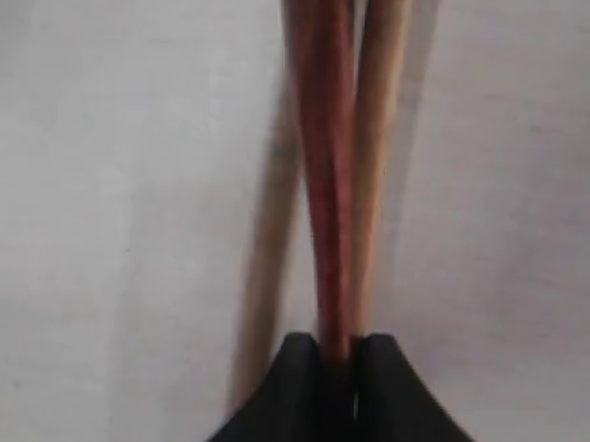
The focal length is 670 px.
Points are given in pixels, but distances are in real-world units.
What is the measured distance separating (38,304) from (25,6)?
59 millimetres

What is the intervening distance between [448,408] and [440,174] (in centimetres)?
4.7

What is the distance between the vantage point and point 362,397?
9.4 centimetres

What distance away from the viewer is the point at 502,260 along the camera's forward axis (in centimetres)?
12.1

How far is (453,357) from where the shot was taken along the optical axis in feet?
0.420

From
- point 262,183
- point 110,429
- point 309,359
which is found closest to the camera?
point 309,359

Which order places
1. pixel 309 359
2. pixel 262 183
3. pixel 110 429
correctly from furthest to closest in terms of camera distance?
pixel 110 429 > pixel 262 183 > pixel 309 359

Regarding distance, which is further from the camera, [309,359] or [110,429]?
[110,429]

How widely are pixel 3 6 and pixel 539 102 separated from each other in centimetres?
9.6

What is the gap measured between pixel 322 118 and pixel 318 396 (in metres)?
0.047

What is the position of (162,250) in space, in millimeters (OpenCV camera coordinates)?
(-26, 6, 132)

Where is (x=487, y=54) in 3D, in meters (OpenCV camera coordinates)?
(0.032, -0.028, 0.111)

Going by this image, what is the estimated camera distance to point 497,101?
0.113 metres

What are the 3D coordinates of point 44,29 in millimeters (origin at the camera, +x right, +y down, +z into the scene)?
(-45, -35, 124)

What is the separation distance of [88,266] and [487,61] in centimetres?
8.5

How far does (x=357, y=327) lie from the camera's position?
0.125 meters

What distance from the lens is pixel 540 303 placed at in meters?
0.122

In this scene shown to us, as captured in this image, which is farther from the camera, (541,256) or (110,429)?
(110,429)

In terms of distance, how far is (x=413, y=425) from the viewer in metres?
0.085

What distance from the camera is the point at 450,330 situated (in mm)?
126

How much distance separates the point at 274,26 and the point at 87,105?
38mm

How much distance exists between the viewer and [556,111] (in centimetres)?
11.2

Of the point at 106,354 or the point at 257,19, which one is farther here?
the point at 106,354
